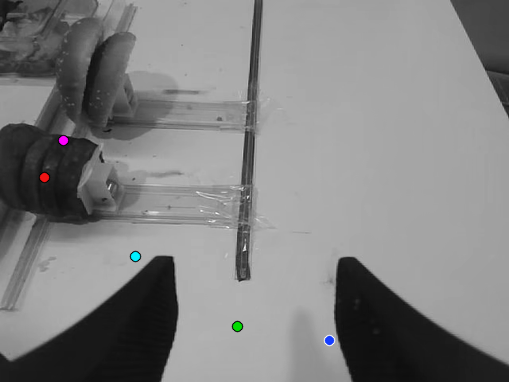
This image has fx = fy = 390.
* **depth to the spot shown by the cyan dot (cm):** 30.8
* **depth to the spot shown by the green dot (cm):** 27.8
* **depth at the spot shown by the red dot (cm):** 28.3
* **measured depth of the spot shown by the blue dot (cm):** 27.4
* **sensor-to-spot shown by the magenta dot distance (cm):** 30.1
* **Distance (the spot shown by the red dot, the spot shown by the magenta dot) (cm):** 3.4
